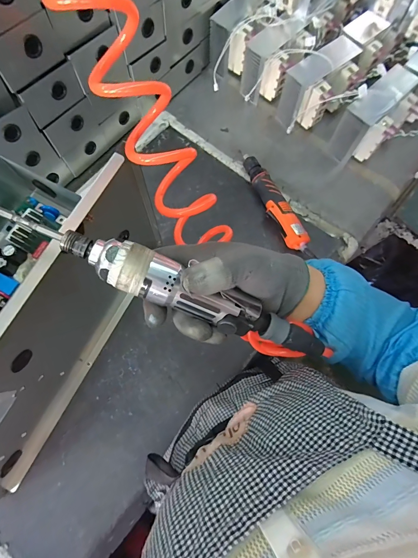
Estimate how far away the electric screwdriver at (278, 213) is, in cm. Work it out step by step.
Edge pixels: (246, 155), (308, 258)
Physical size across the view ≈ 26.0 cm
Size in pixels = √((308 - 246)² + (258 - 155)²) = 120 px
Focal length ≈ 300 px
Distance from the camera = focal length × physical size / size in pixels = 300 × 26.0 / 120 = 65.0 cm
